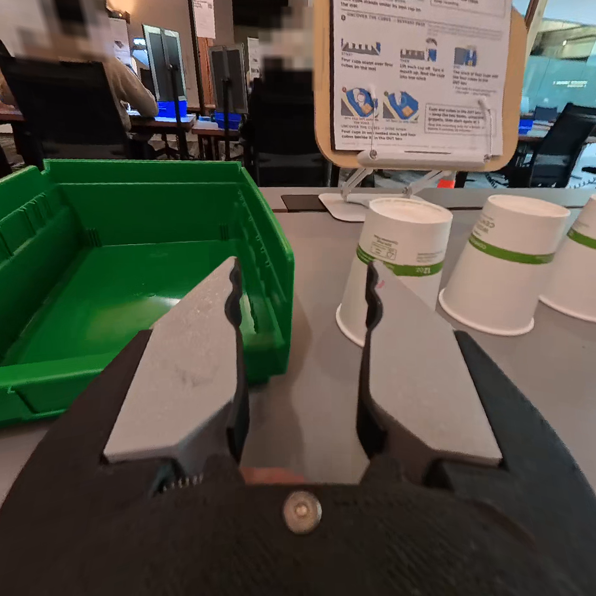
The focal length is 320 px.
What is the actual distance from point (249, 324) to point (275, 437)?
109 mm

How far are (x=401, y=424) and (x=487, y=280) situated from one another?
0.263 meters

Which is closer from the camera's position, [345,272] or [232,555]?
[232,555]

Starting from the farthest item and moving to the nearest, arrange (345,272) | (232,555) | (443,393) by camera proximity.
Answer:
(345,272) → (443,393) → (232,555)

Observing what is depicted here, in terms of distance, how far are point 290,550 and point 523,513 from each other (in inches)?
1.55

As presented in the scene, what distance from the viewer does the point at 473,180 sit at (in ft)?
15.018

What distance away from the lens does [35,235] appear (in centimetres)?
30.1

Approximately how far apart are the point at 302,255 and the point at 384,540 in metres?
0.384

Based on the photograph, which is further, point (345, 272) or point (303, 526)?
point (345, 272)

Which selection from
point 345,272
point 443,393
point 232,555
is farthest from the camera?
point 345,272

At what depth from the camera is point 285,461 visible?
186 mm

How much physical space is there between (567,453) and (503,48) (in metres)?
0.631

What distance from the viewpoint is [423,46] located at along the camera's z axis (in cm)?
43.8

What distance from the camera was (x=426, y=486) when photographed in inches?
2.62

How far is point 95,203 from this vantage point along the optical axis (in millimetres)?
378

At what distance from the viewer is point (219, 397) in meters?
0.073

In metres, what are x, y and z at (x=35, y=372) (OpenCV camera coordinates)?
(-0.132, 0.037, 0.164)

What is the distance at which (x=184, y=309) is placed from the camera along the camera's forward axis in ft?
0.330

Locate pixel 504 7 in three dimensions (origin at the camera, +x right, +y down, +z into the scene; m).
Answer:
(0.307, -0.432, 0.453)

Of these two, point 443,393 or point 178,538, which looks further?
point 443,393

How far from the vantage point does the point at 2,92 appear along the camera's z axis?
7.111 ft

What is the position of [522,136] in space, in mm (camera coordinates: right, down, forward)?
(1829, -1324, 2516)

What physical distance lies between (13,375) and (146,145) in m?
2.194
